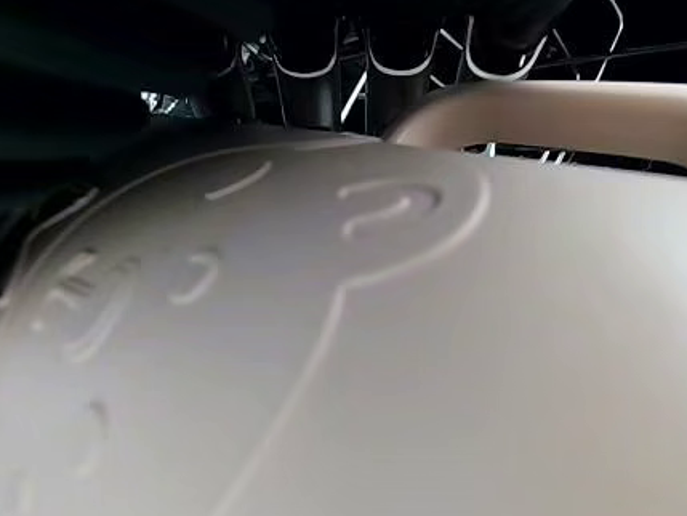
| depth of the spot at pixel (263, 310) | 2 in. |
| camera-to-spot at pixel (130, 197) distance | 3 in. |
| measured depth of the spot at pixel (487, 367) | 2 in. |
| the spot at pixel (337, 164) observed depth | 3 in. |
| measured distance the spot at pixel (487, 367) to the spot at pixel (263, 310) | 1 in. |
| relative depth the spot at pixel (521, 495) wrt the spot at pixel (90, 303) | -1 in. |
